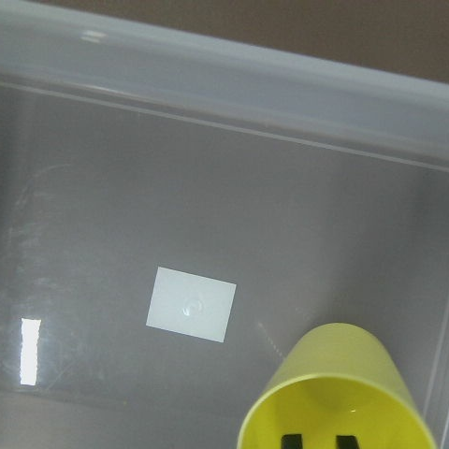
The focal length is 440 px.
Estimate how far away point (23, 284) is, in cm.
24.5
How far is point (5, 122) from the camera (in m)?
0.24
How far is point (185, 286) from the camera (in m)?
0.25
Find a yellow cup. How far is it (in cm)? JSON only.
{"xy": [335, 392], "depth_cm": 24.0}
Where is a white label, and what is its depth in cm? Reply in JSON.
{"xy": [191, 304], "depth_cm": 24.8}
